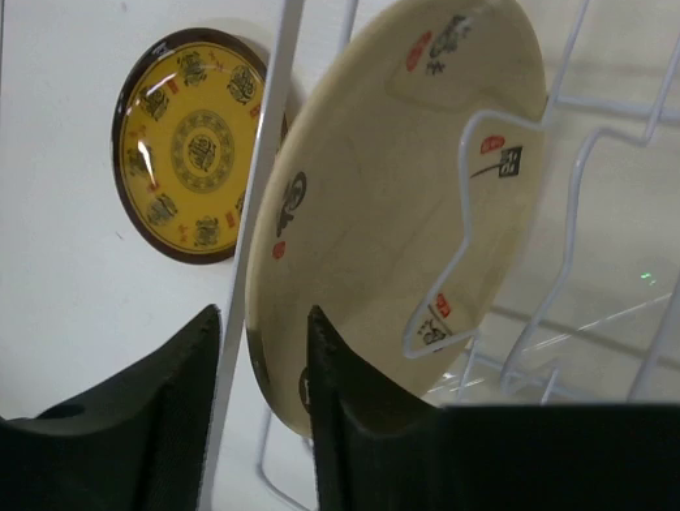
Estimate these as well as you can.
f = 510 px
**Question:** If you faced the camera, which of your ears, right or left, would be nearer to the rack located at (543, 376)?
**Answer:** left

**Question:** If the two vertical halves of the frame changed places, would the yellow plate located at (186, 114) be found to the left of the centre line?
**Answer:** no

